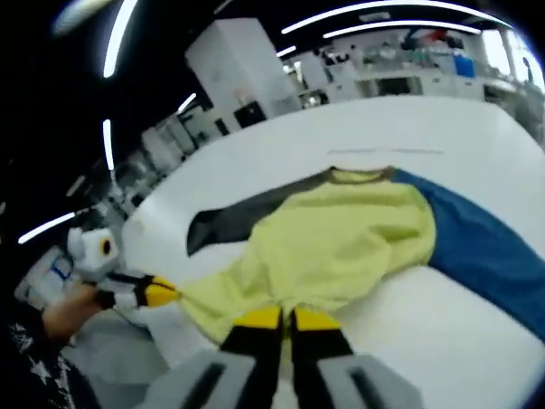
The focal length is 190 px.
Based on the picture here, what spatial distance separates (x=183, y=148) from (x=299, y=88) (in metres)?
4.536

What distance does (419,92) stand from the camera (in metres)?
1.448

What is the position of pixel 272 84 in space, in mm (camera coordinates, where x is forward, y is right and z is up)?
(2559, -25, 1891)

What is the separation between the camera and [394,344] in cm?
11.6

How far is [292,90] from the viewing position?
2.262 meters

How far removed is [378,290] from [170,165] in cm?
618.0

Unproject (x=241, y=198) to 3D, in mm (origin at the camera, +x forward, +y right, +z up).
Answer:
(484, -79, 15)

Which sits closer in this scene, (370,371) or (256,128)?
(370,371)

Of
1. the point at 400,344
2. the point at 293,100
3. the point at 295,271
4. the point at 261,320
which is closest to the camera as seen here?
the point at 261,320

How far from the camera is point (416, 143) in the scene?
0.337 metres

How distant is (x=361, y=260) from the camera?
0.193 meters

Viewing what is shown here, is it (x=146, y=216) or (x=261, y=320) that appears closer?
(x=261, y=320)

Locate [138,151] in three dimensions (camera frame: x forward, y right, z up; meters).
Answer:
(4.507, -4.009, 1.662)

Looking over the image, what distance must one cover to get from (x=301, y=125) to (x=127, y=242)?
106.6 cm

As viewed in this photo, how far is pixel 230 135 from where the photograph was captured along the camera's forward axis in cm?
152.7

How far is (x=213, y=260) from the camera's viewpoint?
0.345 m

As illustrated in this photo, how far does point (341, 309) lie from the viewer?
0.173 meters

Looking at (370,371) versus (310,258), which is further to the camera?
(310,258)

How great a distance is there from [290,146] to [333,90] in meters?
1.876

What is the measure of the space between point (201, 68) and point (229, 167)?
2.899 meters

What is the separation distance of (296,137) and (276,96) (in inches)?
87.74

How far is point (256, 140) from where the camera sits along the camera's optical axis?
91.6 centimetres

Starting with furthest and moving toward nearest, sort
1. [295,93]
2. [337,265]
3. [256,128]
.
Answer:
[295,93] → [256,128] → [337,265]
